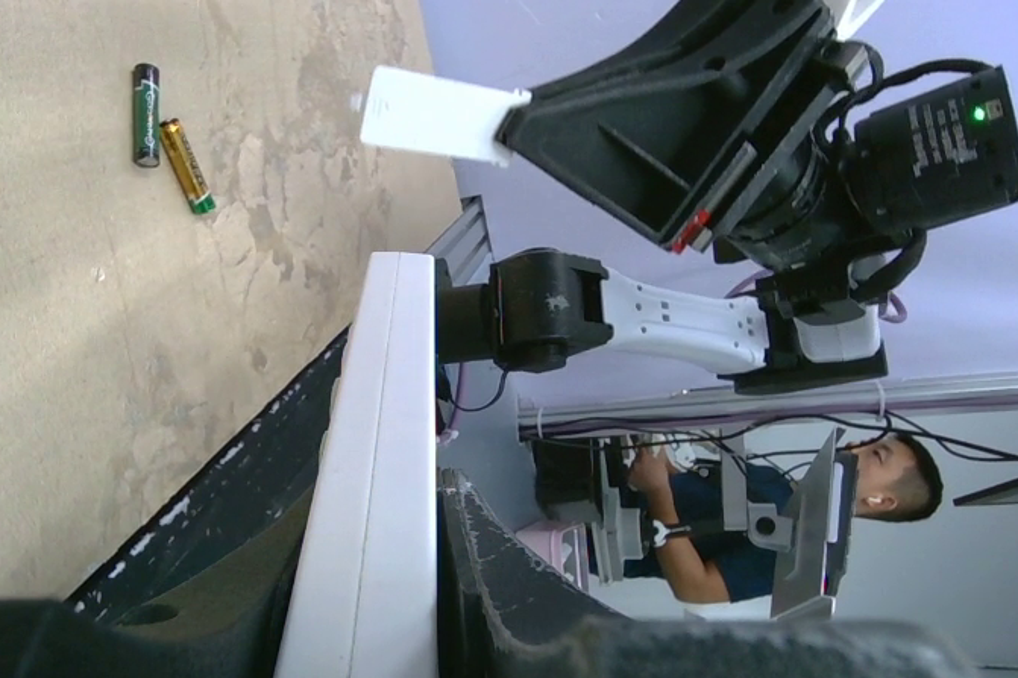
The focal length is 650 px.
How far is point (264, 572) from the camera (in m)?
0.087
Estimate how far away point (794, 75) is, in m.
0.244
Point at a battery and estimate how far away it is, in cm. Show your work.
Pixel: (181, 155)
Opposite edges: (166, 122), (205, 212)
Apparent size = √((205 − 166)² + (212 − 122)²) = 98 px
Physical size ≈ 4.2 cm
Depth = focal length × physical size ÷ apparent size = 650 × 4.2 ÷ 98 = 27.9 cm
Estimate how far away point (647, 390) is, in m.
0.822
